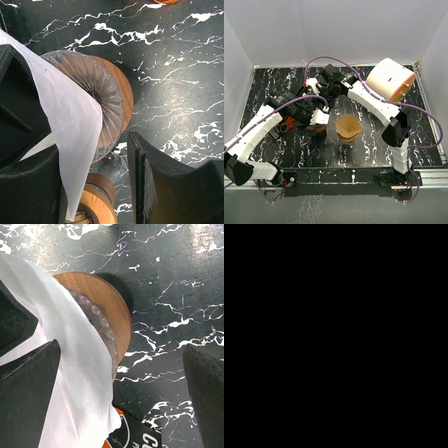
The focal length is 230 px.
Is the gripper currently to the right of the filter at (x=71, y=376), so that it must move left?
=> Yes.
